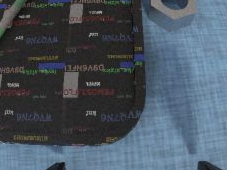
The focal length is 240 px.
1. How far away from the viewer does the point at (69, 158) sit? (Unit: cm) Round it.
Roughly 14 centimeters from the viewpoint.
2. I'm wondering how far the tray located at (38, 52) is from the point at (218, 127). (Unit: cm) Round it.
roughly 13 centimeters
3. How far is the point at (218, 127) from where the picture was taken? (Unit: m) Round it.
0.14 meters.
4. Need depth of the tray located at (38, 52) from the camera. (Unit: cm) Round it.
The depth is 16 centimeters.
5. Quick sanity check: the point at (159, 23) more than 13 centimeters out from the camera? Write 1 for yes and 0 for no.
1
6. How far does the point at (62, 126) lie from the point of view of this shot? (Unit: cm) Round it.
Looks like 14 centimeters.
